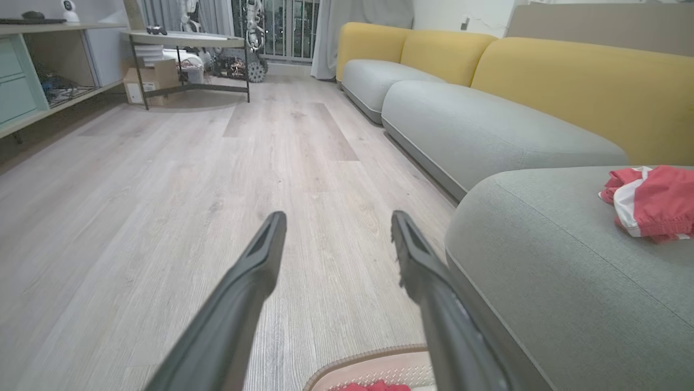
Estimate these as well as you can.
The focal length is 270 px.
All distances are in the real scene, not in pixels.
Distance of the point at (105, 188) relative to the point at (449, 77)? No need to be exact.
7ft
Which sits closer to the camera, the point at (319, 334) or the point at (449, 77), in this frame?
the point at (319, 334)
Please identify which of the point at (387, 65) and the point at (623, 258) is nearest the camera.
the point at (623, 258)
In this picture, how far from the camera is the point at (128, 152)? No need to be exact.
4ft
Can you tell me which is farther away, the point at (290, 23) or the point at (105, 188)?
the point at (290, 23)
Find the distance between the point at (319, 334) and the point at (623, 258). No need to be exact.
2ft
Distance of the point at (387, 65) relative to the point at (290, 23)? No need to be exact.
6ft
